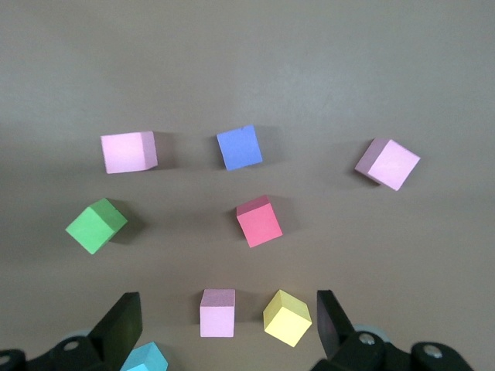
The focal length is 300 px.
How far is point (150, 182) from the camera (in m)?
0.536
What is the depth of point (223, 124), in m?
0.515
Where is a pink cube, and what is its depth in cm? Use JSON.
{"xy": [257, 216], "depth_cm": 48.8}
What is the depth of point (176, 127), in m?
0.516
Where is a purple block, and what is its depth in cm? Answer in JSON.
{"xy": [217, 308], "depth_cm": 52.0}
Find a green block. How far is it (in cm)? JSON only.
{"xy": [93, 228], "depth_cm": 48.9}
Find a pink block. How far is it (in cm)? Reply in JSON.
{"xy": [385, 162], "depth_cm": 47.0}
